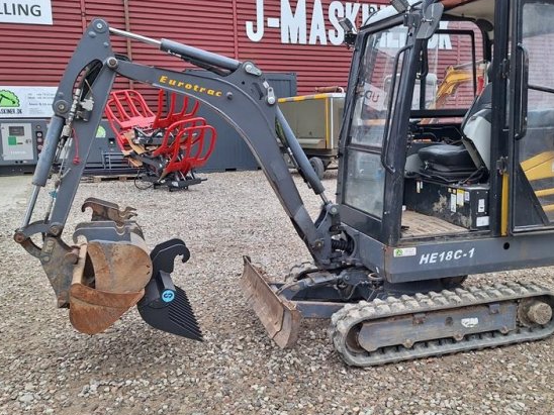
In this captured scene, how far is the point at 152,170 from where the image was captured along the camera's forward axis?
484 inches

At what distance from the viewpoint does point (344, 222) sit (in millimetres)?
4450

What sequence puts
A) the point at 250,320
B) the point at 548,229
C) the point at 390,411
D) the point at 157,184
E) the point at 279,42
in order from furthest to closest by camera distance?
the point at 279,42 > the point at 157,184 > the point at 250,320 > the point at 548,229 > the point at 390,411

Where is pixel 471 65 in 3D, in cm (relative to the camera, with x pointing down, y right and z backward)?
(-127, 173, -478)

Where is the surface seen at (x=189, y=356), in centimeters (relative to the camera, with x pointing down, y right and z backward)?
(105, -61, -393)

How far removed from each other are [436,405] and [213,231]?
5226 millimetres

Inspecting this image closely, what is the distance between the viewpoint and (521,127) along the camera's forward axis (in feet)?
12.0

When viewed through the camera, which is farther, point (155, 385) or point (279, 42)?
point (279, 42)

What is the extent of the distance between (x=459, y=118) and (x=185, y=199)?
7.00 metres

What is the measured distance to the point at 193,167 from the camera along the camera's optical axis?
12169mm

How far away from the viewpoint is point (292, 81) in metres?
16.4

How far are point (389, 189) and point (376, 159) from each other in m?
0.32

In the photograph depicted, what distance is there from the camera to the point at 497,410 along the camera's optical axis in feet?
10.2

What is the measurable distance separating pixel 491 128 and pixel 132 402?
2933 mm

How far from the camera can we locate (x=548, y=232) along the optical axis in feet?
12.6

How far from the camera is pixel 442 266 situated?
3.81 metres

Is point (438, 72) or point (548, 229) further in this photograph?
point (438, 72)

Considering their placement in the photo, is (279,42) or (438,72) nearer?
(438,72)

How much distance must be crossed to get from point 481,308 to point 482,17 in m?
2.44

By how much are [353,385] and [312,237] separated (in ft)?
3.84

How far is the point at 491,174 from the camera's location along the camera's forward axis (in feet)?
12.3

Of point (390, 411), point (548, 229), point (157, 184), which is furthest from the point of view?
point (157, 184)

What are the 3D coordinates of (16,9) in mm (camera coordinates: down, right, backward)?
(-5085, -6647, -14606)
